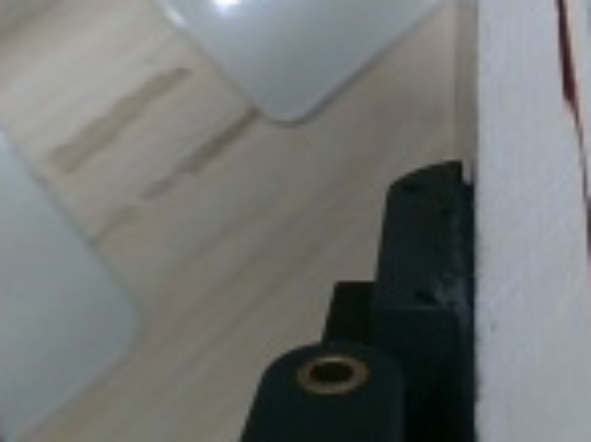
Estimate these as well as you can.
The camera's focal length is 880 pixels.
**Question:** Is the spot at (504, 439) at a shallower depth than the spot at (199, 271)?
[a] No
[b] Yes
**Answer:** [b] Yes

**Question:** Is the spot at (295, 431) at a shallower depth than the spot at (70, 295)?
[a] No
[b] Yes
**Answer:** [b] Yes

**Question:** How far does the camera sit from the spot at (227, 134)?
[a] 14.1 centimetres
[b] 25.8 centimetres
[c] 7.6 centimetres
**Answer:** [b] 25.8 centimetres

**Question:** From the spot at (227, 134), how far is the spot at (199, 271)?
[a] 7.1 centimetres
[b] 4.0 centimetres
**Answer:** [b] 4.0 centimetres

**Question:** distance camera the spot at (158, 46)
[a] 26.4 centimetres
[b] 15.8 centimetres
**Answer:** [a] 26.4 centimetres

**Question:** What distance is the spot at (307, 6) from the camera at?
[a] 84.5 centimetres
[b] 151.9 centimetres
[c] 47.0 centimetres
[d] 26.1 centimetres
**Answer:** [d] 26.1 centimetres

